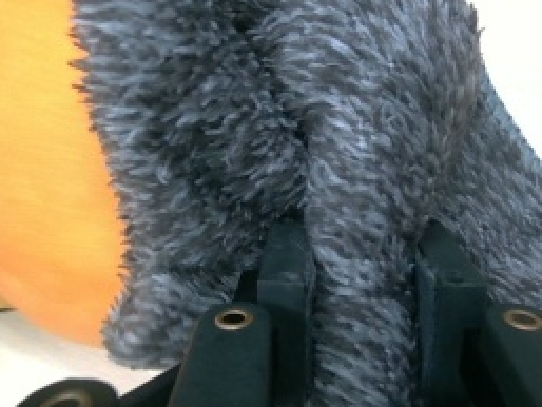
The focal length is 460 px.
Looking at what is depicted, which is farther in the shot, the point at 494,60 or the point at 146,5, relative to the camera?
the point at 494,60

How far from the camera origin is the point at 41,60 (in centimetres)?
11.3

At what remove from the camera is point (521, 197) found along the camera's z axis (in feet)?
0.35

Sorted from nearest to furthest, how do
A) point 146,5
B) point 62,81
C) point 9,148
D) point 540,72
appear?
point 146,5 → point 62,81 → point 9,148 → point 540,72

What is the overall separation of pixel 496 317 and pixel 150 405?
0.05m

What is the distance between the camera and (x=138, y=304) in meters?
0.09

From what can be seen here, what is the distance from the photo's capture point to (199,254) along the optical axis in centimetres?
8.7

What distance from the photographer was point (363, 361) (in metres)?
0.08

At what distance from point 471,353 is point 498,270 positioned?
1.74 inches

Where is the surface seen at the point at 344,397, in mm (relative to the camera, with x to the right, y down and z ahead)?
(13, 34, 78)

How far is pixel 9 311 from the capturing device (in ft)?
0.67

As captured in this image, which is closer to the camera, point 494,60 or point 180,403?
point 180,403

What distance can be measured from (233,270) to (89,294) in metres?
0.05

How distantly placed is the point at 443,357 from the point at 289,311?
0.03 m

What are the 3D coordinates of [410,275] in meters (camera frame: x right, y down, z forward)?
(0.026, 0.013, 0.082)

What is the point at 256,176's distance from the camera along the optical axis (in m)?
0.09

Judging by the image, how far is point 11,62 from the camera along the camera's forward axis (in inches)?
5.10

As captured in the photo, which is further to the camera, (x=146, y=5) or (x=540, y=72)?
(x=540, y=72)

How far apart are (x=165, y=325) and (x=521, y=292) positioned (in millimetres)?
82

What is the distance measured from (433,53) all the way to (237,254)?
5.2 cm

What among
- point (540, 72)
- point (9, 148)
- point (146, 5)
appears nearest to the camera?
point (146, 5)

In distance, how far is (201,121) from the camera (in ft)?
0.27

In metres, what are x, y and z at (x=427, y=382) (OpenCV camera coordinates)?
(0.027, 0.031, 0.076)
